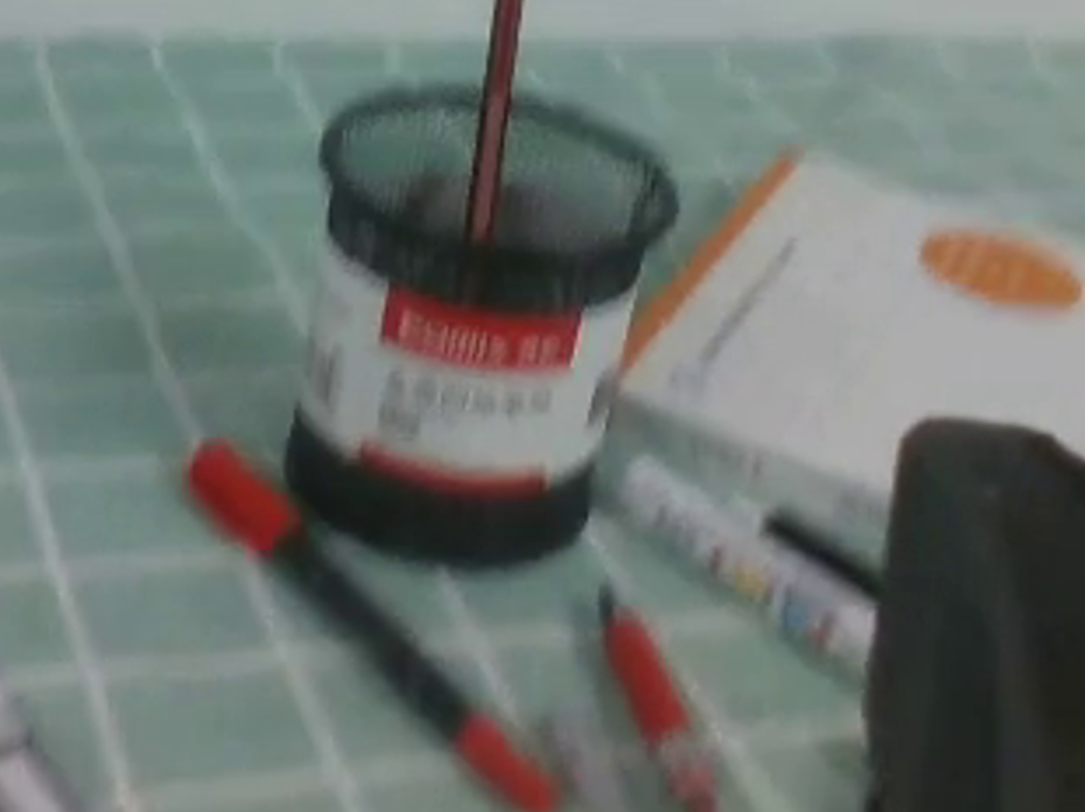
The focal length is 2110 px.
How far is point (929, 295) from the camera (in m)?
0.67
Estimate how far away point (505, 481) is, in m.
0.53
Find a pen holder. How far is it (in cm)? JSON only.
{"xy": [463, 365], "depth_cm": 51.8}
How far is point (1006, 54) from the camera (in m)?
0.89
